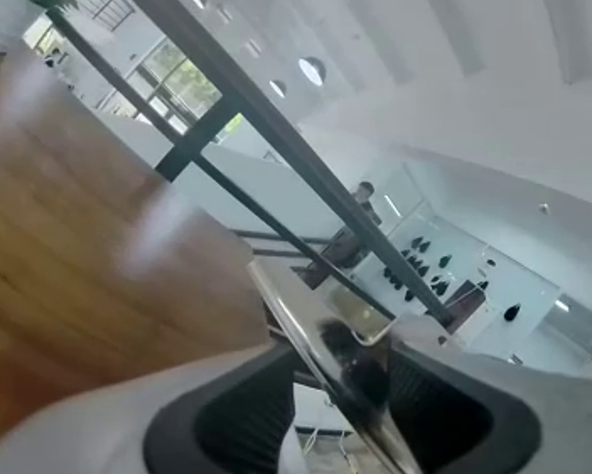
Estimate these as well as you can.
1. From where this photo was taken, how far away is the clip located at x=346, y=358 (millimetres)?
99
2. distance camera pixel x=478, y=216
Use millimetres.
3343
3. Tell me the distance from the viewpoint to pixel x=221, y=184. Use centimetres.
68.7
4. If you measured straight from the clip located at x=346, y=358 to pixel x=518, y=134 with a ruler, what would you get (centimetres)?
257.0
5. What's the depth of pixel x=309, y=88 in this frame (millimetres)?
5527
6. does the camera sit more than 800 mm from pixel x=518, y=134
yes
